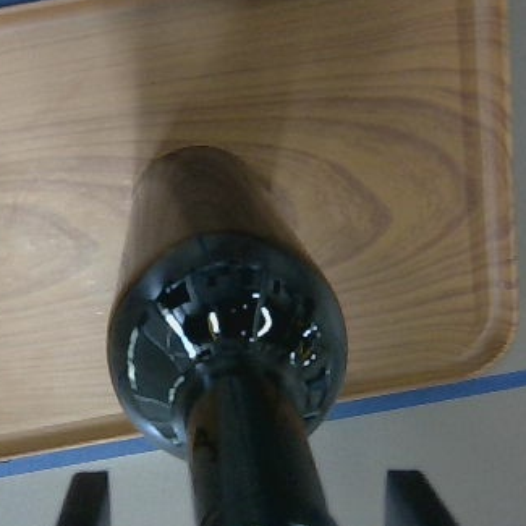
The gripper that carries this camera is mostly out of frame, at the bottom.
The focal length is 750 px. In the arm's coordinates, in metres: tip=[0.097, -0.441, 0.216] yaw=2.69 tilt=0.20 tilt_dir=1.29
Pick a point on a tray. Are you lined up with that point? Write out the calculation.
Tray: pixel (347, 68)
Spot straight below the gripper: (245, 510)
Gap right in the picture ≈ 0.071 m
Gap up in the picture ≈ 0.074 m
Picture right, in the arm's axes = (cos(yaw), sin(yaw)) = (cos(2.69), sin(2.69)) = (-0.900, 0.436)
Picture up, in the arm's axes = (-sin(yaw), cos(yaw)) = (-0.436, -0.900)
Move = gap right × picture right + gap up × picture up = 0.071 × (-0.900, 0.436) + 0.074 × (-0.436, -0.900) = (-0.096, -0.036) m
Target = tip + move = (0.097, -0.441) + (-0.096, -0.036) = (0.001, -0.477) m
Distance to move = √((-0.096)² + (-0.036)²) = 0.103 m
Lined up (within 0.02 m)? 0.103 ≥ 0.02, so no
